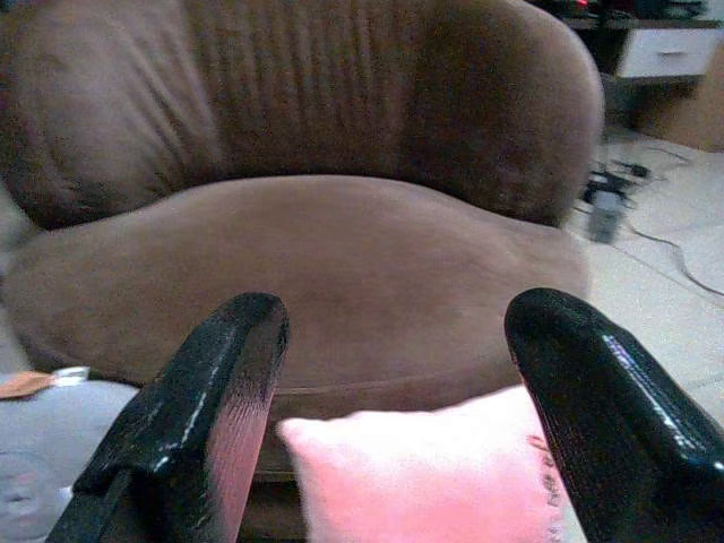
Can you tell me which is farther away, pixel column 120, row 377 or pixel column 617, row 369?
Pixel column 120, row 377

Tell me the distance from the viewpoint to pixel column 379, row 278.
0.503 meters

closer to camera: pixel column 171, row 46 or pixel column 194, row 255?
Pixel column 194, row 255

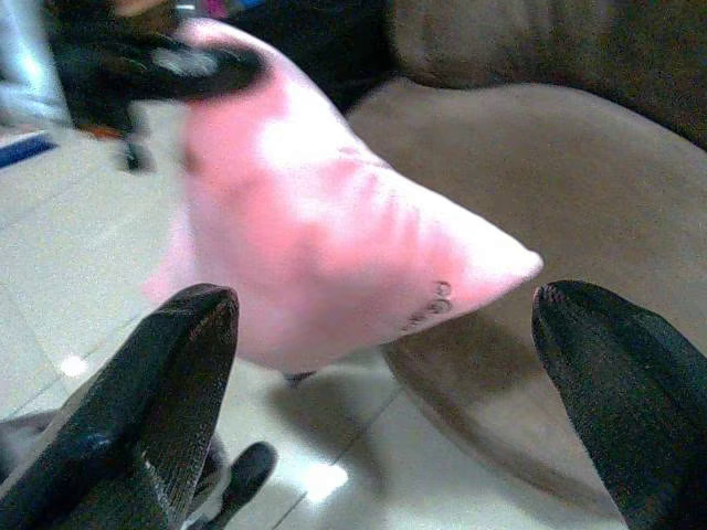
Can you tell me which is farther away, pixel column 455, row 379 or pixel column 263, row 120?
Pixel column 455, row 379

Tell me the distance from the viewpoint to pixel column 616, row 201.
0.571 meters

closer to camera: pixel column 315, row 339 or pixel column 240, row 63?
Pixel column 240, row 63

